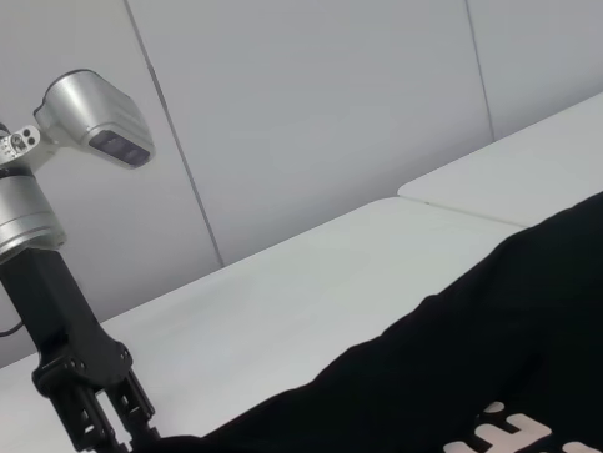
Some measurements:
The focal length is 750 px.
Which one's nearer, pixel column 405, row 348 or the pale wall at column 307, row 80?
pixel column 405, row 348
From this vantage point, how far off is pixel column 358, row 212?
0.871 m
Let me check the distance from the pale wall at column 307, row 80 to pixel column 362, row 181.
0.143 m
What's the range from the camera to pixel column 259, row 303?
0.713 m
